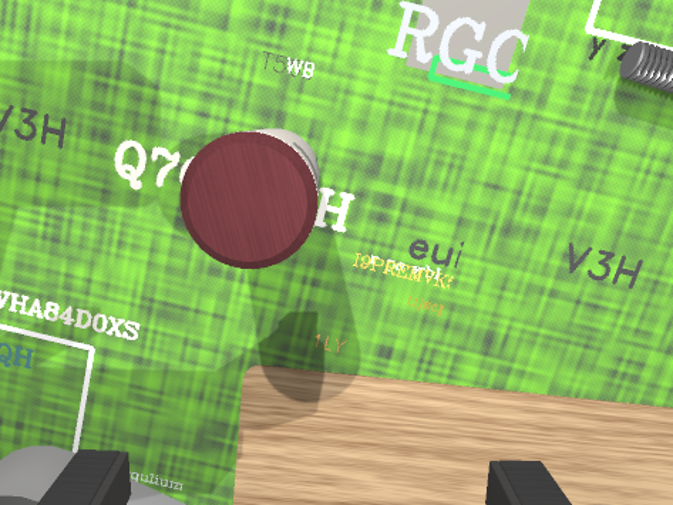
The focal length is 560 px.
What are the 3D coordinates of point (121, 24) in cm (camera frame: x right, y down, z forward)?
(-12.5, -13.2, 31.8)

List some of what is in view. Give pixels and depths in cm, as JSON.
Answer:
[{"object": "can", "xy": [251, 197], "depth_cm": 20.9}]

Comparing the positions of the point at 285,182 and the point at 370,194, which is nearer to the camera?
the point at 285,182

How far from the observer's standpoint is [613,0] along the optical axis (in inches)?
12.76

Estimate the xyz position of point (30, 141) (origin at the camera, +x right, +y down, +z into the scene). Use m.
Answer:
(-0.186, -0.068, 0.331)

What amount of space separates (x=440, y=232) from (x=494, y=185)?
4.2 centimetres

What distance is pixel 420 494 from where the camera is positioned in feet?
1.28

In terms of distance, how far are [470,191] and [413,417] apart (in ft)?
0.50

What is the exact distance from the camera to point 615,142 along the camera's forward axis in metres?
0.34

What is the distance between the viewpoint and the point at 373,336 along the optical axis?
14.37 inches

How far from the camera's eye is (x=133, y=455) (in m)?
0.38

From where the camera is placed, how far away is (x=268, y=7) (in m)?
0.32

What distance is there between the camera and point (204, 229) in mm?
211

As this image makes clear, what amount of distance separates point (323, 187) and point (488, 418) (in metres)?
0.19

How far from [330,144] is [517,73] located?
0.374ft

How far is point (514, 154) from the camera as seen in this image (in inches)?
13.45
